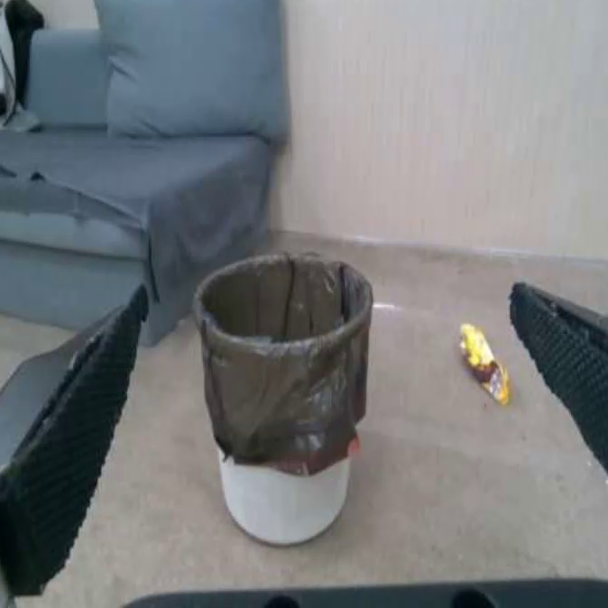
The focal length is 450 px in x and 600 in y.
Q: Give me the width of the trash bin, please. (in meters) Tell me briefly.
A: 0.210 meters
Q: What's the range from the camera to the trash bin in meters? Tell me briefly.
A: 0.734 meters, roughly.
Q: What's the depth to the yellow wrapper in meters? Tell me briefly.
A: Depth: 0.918 meters.
